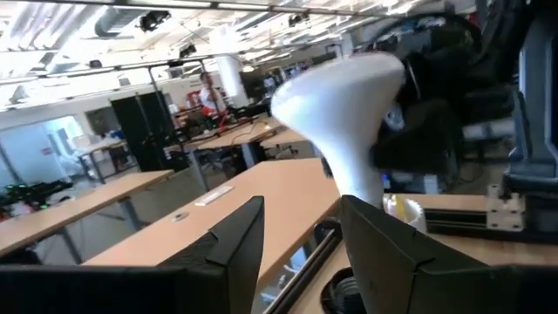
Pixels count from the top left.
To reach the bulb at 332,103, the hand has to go right.
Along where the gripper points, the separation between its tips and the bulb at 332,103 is 0.086m.
